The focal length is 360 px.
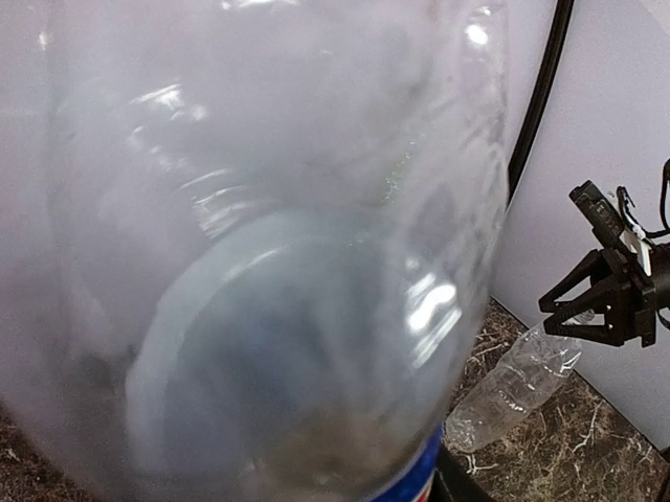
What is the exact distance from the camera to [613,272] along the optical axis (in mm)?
238

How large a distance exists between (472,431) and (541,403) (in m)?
0.085

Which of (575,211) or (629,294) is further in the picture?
(575,211)

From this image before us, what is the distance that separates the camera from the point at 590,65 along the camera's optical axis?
1.851 feet

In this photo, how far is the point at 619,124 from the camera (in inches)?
21.42

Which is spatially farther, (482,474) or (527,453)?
(527,453)

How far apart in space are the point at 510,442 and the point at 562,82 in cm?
76.0

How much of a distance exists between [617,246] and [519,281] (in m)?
0.659

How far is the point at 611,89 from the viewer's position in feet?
1.763

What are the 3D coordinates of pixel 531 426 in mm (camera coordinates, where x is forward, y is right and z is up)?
(509, 359, -305)

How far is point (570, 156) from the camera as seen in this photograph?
2.181ft

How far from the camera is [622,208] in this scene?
0.698ft

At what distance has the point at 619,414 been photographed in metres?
0.533

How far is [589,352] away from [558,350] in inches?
22.47

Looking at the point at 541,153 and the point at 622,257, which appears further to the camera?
the point at 541,153

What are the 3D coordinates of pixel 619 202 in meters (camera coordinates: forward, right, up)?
(0.217, 0.232, 0.040)

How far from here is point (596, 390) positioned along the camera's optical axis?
2.110 ft

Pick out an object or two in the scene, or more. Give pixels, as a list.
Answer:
- clear bottle (513, 387)
- Pepsi bottle (272, 261)
